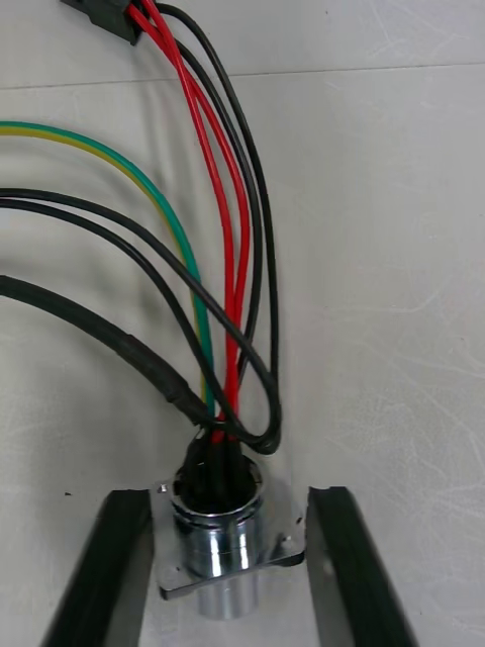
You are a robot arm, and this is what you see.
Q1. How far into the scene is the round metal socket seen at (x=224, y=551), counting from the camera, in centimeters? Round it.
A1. 9 cm.

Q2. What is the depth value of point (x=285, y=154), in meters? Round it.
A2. 0.11 m.

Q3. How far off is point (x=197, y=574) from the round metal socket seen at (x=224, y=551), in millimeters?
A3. 8 mm.

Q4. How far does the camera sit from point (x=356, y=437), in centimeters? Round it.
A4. 11 cm.

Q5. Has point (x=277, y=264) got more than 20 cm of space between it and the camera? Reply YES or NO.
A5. NO.

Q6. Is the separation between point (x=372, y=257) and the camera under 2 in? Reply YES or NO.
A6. NO.

